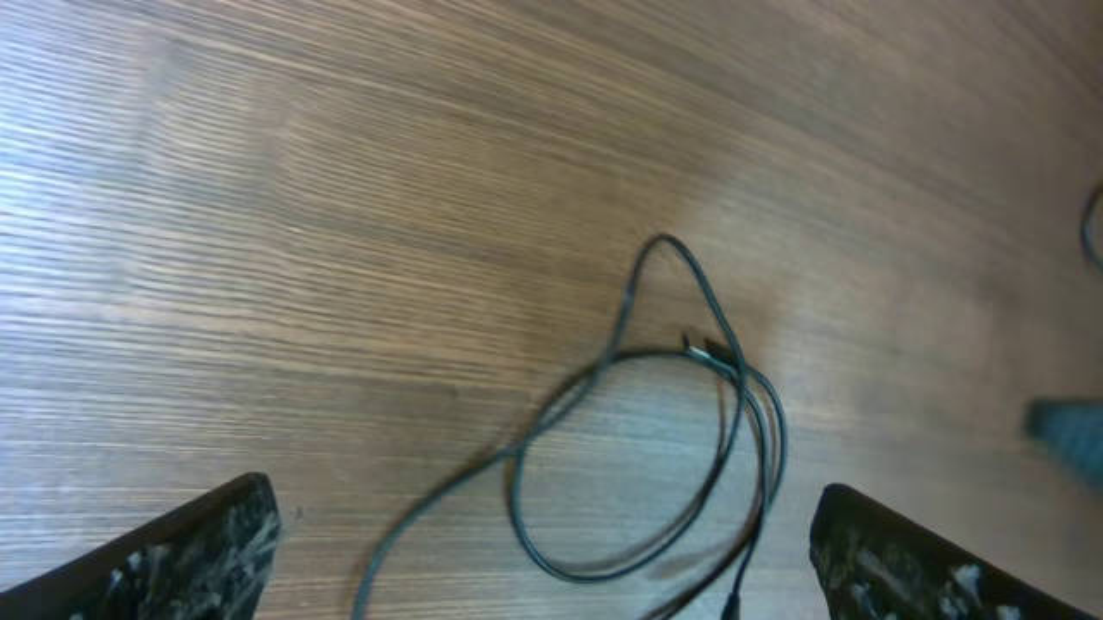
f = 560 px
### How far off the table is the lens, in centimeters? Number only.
22.1

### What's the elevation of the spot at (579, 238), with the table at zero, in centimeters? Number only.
0.0

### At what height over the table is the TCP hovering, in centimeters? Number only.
13.7

